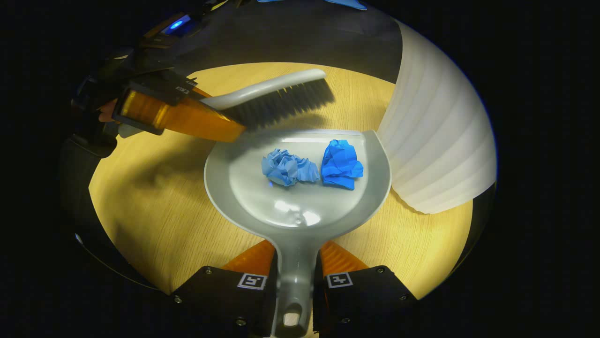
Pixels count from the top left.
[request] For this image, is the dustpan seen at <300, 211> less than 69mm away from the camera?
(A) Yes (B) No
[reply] (B)
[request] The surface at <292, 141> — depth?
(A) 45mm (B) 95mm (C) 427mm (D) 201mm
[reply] (D)
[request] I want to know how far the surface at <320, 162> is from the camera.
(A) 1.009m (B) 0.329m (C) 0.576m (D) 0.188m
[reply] (D)
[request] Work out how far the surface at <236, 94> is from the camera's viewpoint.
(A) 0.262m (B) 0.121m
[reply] (B)
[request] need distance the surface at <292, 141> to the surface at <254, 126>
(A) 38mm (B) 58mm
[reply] (B)
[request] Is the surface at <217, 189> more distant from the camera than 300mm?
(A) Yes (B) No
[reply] (B)
